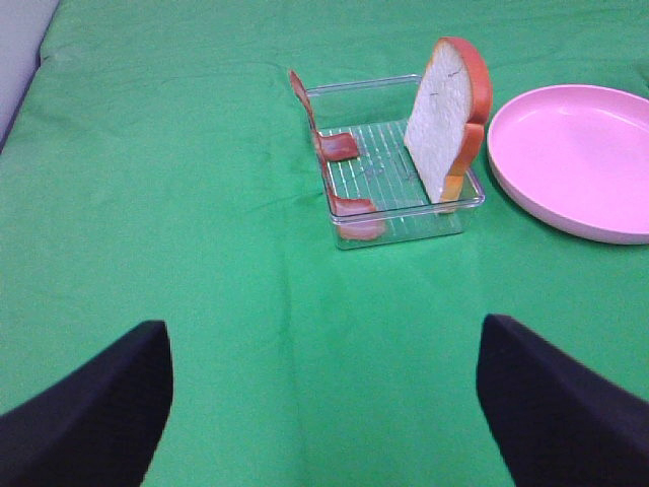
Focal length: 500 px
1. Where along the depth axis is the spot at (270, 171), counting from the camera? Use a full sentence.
In camera coordinates, the spot at (270, 171) has a depth of 20.5 inches.
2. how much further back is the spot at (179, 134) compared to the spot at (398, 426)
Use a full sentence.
Relative to the camera, the spot at (179, 134) is deeper than the spot at (398, 426) by 8.5 inches.
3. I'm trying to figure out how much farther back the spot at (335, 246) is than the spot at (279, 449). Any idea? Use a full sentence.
Subtracting the depth of the spot at (279, 449) from that of the spot at (335, 246) gives 4.4 inches.
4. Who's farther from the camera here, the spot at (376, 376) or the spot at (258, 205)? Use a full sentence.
Seen from the camera, of the spot at (376, 376) and the spot at (258, 205) the further one is the spot at (258, 205).
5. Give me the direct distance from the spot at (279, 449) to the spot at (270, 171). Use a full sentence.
The direct distance between the spot at (279, 449) and the spot at (270, 171) works out to 10.8 inches.
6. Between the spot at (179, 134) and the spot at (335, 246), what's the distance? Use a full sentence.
The distance separating the spot at (179, 134) and the spot at (335, 246) is roughly 9.3 inches.
